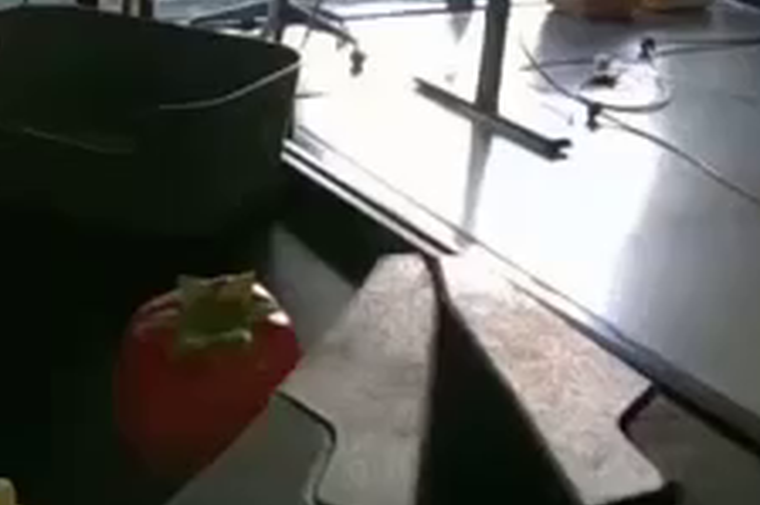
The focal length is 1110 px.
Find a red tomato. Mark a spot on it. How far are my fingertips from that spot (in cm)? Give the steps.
Where the fingertips would meet: at (449, 304), depth: about 10.9 cm
Red tomato: at (212, 347), depth: about 35.8 cm
Forward = object depth - fingertip depth = 35.8 - 10.9 = 24.9 cm
Right of the fingertips: about -5.3 cm
Down from the fingertips: about 5.6 cm
Distance = sqrt(forward^2 + right^2 + down^2) = sqrt(24.9^2 + (-5.3)^2 + 5.6^2) = 26.1 cm
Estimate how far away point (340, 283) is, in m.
0.543
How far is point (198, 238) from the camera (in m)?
0.574
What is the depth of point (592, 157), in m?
3.354
